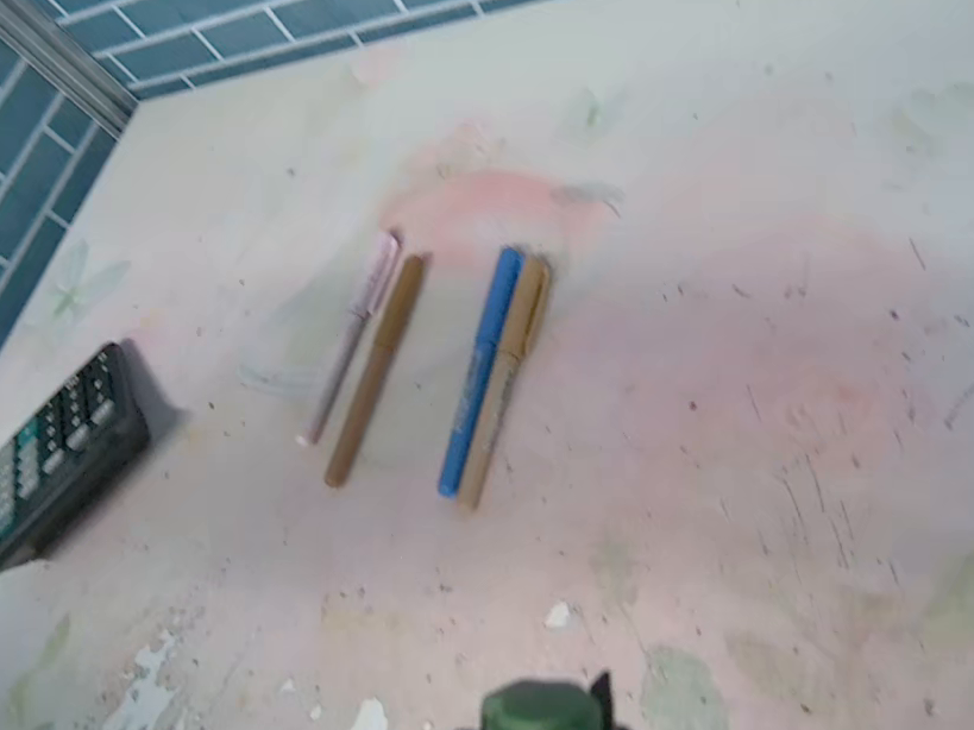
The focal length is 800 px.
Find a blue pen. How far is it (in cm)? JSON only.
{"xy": [507, 262], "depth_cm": 45.7}
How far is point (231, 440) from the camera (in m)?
0.501
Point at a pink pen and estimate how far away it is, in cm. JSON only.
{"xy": [388, 241], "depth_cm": 52.0}
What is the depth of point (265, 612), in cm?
42.3
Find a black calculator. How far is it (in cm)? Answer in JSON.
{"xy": [55, 465], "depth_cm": 52.7}
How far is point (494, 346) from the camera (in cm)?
43.5
